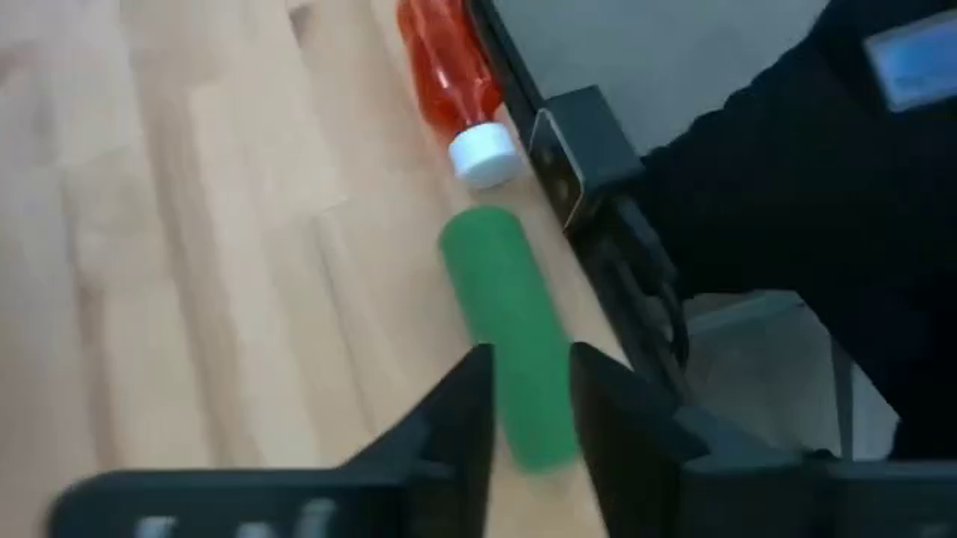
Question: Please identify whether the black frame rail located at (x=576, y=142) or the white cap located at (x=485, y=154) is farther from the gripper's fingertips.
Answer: white cap

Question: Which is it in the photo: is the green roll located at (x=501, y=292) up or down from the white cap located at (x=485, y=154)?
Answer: down

